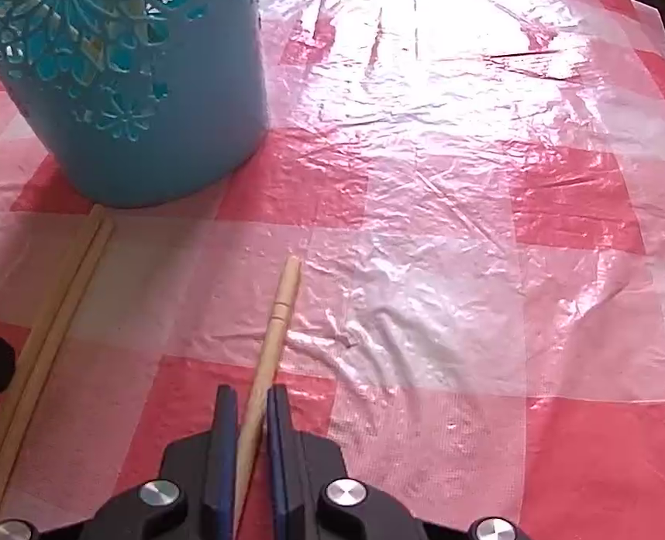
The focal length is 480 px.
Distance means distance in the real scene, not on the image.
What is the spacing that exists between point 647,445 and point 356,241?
0.117 metres

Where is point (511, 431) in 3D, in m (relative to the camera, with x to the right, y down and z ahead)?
(0.050, 0.043, 0.119)

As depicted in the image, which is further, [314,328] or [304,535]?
[314,328]

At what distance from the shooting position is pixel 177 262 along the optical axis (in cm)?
16.3

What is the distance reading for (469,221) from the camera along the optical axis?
0.166 m

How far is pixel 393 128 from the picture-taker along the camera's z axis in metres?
0.199

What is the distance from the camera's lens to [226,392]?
0.119 metres

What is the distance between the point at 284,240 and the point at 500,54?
0.554ft

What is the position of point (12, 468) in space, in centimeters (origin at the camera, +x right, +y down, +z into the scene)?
(-9.8, 6.3, 11.5)

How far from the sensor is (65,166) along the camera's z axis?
170 millimetres

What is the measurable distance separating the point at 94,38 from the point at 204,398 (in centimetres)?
11.3

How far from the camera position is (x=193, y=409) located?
12.9cm

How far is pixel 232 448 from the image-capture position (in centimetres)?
9.4

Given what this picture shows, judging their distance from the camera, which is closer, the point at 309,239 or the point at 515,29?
the point at 309,239

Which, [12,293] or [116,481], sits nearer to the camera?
[116,481]

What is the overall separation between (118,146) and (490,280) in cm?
13.5

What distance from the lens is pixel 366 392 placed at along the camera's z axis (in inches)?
5.13
